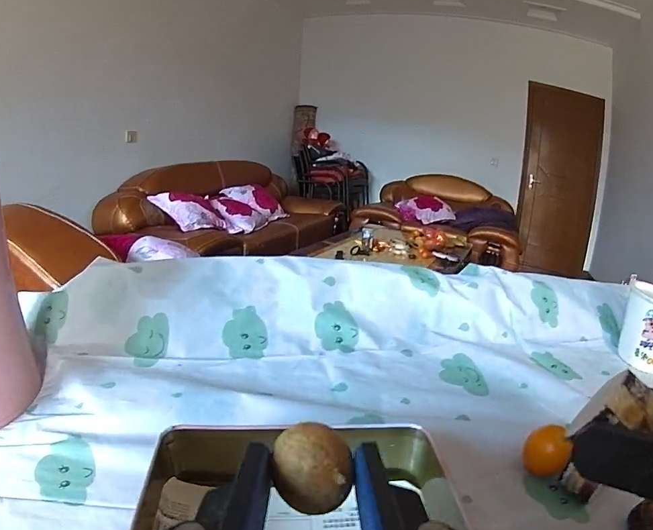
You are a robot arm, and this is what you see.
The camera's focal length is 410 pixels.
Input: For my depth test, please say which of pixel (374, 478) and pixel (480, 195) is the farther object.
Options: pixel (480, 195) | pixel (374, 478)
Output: pixel (480, 195)
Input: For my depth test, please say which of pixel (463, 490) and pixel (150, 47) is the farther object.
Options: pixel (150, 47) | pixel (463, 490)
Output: pixel (150, 47)
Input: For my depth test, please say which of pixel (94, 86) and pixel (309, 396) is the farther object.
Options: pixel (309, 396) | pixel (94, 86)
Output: pixel (94, 86)
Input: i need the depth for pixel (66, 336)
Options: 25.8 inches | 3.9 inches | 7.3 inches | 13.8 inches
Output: 13.8 inches
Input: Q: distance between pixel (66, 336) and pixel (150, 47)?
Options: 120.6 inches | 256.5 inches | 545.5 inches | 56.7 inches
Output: 120.6 inches
